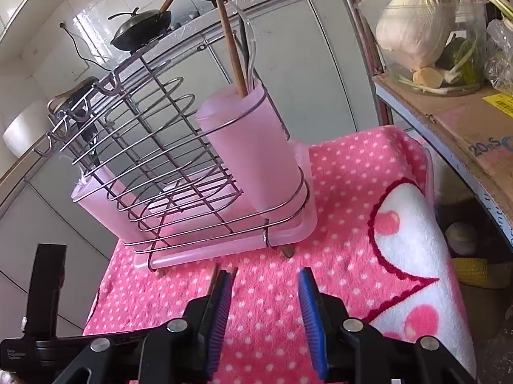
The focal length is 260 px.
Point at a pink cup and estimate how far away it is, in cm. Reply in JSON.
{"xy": [252, 146], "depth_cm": 20.0}
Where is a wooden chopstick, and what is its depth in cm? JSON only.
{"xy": [243, 91], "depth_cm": 18.4}
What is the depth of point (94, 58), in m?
1.183
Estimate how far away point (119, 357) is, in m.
0.064
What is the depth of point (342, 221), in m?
0.278
